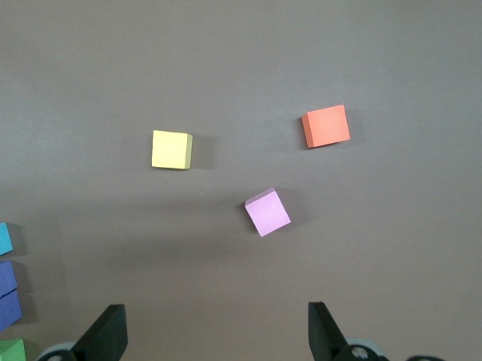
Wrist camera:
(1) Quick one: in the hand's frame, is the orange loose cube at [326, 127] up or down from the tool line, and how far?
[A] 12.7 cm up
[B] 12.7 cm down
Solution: A
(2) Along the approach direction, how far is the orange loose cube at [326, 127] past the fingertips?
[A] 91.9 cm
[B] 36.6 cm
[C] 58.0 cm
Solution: B
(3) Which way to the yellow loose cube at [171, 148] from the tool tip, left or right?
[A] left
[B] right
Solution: A
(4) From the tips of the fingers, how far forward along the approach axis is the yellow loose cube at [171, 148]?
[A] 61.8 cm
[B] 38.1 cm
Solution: B
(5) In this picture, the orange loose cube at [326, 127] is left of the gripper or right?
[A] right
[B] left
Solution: A
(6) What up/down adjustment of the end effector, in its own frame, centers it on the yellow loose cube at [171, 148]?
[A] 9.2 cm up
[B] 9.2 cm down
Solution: A
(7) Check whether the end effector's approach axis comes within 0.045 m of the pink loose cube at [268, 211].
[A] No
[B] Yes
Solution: A
